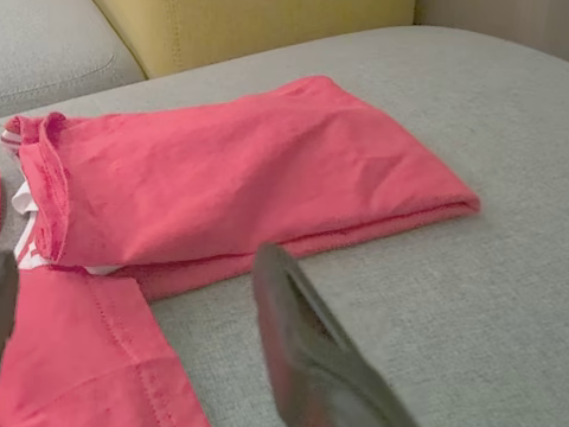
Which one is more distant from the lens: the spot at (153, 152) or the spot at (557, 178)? The spot at (557, 178)
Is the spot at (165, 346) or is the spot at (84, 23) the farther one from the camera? The spot at (84, 23)
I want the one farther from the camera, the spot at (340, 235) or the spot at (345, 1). The spot at (345, 1)
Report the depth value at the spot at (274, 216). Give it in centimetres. 28.2cm
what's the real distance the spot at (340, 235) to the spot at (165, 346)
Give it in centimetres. 10.6cm
